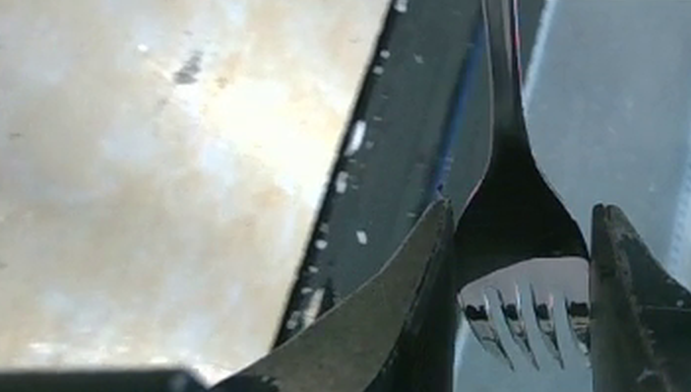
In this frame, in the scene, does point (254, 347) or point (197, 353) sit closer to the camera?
point (197, 353)

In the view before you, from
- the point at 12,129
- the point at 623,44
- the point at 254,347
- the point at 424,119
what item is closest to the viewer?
the point at 12,129

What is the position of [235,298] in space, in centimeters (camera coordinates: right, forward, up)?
(-3.3, 29.2, -3.2)

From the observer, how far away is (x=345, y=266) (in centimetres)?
33.6

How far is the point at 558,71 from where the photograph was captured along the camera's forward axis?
46.8 centimetres

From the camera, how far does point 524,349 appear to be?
0.516ft

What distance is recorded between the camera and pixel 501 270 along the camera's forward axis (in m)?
0.15

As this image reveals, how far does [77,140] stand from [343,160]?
11.3cm

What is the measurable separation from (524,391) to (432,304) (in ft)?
1.32

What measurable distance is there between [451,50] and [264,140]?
120 mm

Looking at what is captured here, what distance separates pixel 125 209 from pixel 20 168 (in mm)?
33

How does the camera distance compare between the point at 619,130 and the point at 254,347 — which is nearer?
the point at 254,347

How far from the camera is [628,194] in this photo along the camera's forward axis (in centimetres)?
60.5

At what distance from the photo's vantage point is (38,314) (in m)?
0.23

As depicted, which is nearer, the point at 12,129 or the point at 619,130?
the point at 12,129

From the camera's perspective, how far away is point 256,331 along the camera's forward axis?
30.3cm

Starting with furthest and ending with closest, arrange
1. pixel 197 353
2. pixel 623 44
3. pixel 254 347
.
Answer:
1. pixel 623 44
2. pixel 254 347
3. pixel 197 353

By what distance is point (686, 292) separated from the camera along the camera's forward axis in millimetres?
99

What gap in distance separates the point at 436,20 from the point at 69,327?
0.639ft

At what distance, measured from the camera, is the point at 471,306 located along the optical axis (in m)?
0.15

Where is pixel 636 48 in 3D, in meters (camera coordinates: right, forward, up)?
(0.208, 0.579, 0.105)

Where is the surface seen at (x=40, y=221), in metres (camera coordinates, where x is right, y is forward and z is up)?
(-0.073, 0.232, -0.006)
